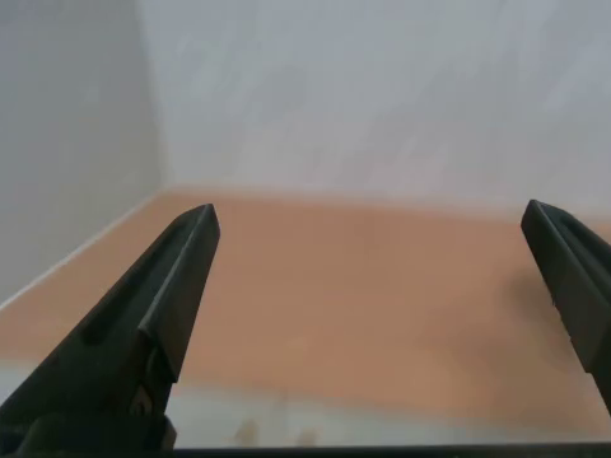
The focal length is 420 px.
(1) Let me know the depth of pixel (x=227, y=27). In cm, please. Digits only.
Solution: 93.7
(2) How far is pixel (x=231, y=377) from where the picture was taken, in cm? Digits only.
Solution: 51.5
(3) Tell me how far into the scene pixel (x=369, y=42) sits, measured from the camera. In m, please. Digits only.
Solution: 0.881
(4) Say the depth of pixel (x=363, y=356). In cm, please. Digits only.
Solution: 52.3
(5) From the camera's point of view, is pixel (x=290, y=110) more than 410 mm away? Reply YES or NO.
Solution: YES
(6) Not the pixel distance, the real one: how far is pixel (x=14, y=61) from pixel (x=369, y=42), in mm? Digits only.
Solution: 630
